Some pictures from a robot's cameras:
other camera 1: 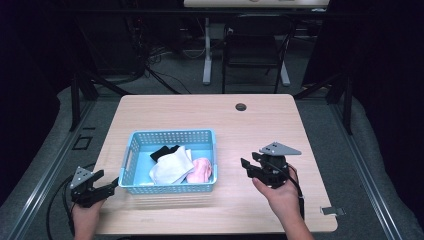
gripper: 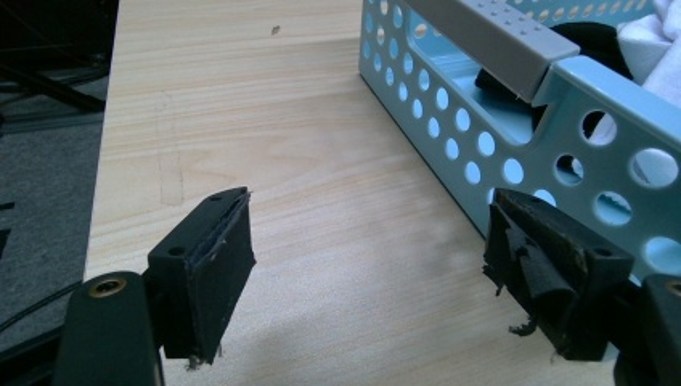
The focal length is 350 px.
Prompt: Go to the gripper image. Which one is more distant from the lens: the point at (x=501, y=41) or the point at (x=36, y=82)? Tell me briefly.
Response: the point at (x=36, y=82)

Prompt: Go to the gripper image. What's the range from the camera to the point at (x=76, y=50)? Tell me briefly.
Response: 43.4 in.

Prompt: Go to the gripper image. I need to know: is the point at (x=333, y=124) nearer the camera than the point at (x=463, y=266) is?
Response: no

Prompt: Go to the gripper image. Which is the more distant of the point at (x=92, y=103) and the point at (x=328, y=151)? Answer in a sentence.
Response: The point at (x=92, y=103) lies farther out.

